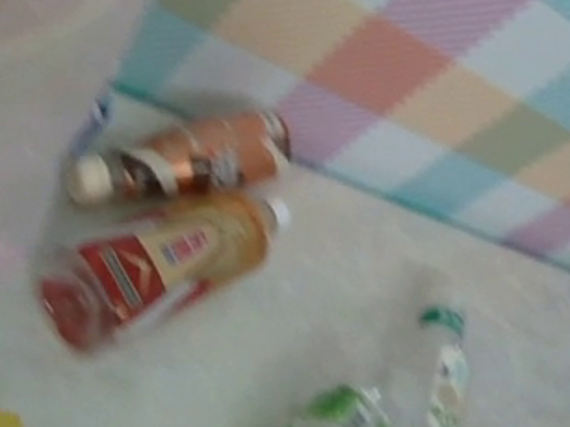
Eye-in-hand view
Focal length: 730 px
What depth does the camera see the spot at (104,153) at? No need to be exact.
Answer:
513 mm.
What's the depth of the spot at (498,17) in this frame? No need to be exact.
Answer:
536 mm.
checking depth order, the spot at (355,331) or the spot at (142,361) nearer the camera?
Answer:
The spot at (142,361).
